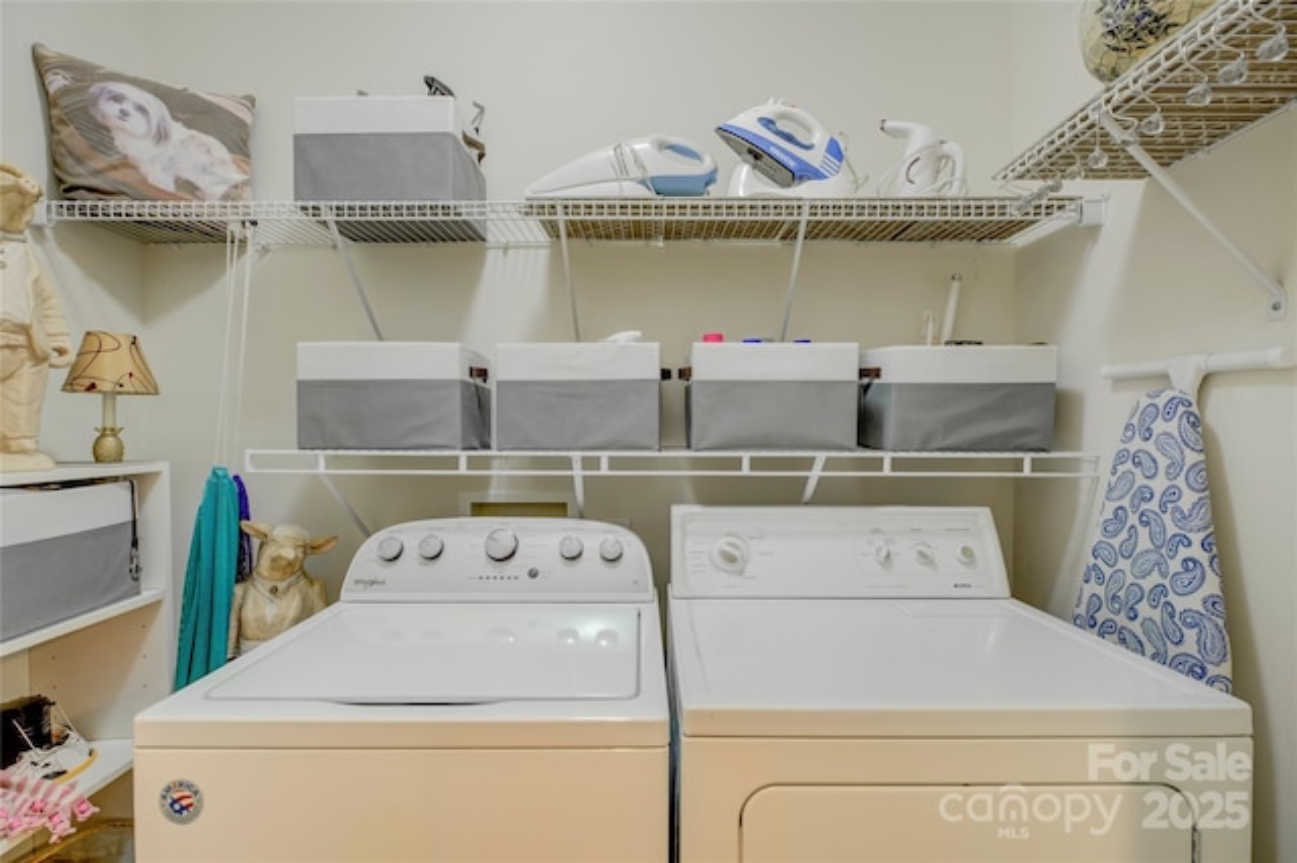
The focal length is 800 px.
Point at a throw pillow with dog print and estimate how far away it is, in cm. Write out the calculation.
Position in the image: (142, 134)
Endpoints: (49, 108), (250, 167)
Size in the image = sqrt((250 - 49)^2 + (167 - 108)^2) = 209 px
Actual size ≈ 43.0 cm
Depth = focal length * actual size / size in the image = 800 * 43.0 / 209 = 164.6 cm
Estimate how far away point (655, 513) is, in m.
1.855
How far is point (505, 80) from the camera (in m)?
1.832
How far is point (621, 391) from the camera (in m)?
1.540
